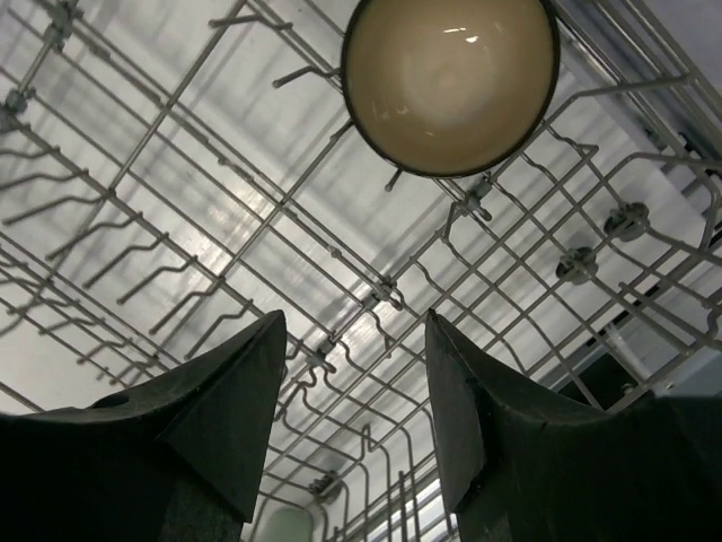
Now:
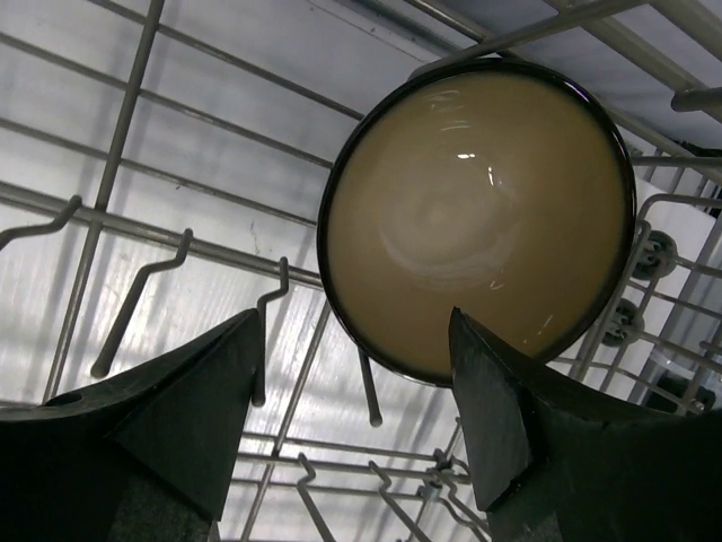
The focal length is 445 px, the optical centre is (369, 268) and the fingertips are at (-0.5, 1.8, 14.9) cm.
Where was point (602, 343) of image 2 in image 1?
[554, 272]
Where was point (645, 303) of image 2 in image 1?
[600, 247]
